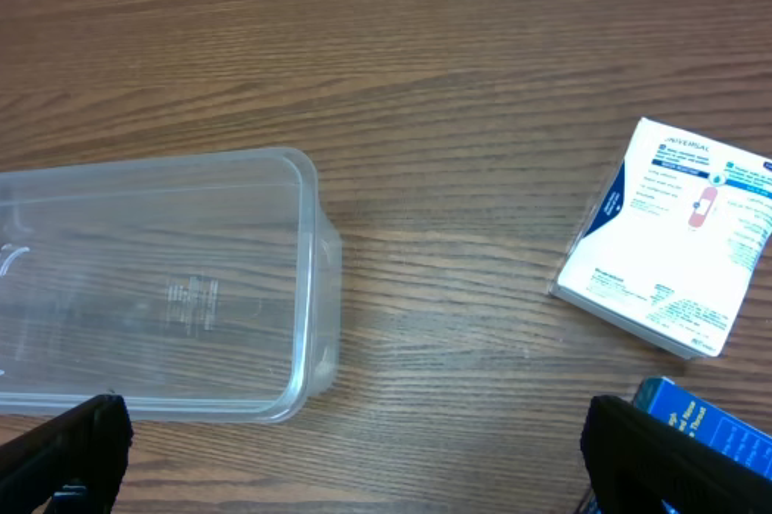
how far do I still have to push forward to be even with the container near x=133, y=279
[cm] Round it. Return JSON. -> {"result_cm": 24}
Is the gripper more to the left than the container is? Return JSON. -> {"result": false}
